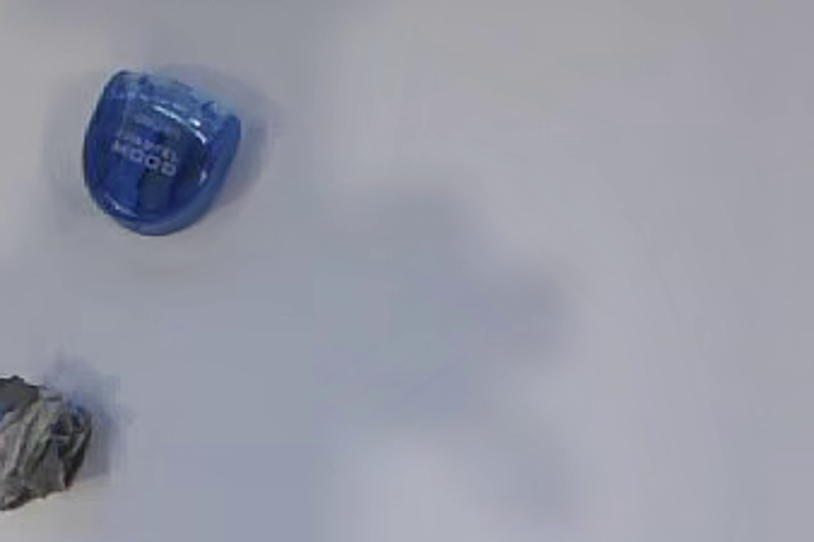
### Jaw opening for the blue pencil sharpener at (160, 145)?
Approximately 3.7 centimetres.

